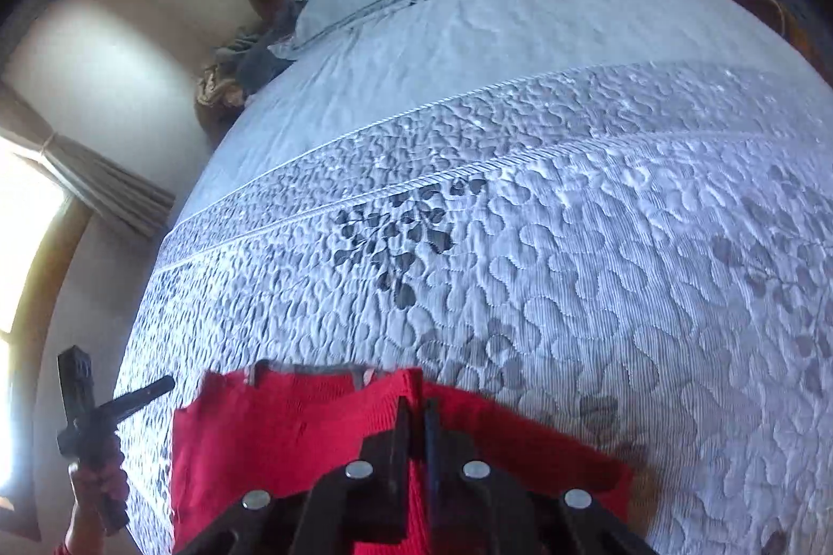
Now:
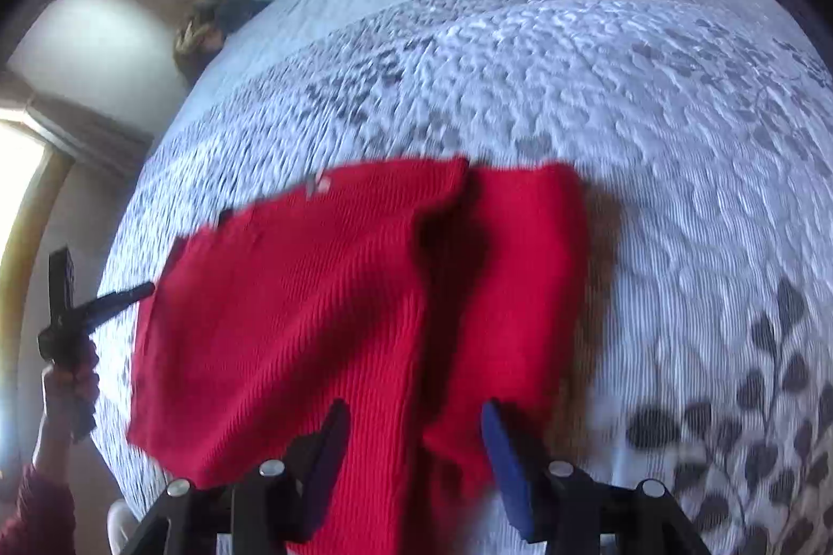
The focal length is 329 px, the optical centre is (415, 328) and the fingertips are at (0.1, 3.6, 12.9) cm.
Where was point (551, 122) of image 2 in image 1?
[620, 380]
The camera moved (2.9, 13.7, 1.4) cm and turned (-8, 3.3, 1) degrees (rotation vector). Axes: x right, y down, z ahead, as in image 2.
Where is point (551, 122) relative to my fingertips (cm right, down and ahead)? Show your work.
Match in image 1: (620, 380)
Lens distortion: too large to triangulate
Depth by eye: about 16.9 cm
Right of the camera: about 8.8 cm
Down from the camera: about -13.3 cm
From the fingertips = (right, down, depth) - fingertips = (8.8, -13.3, 16.9) - (0.1, 3.6, 12.9) = (8.7, -16.9, 4.0) cm
Is that point where the fingertips would close? no
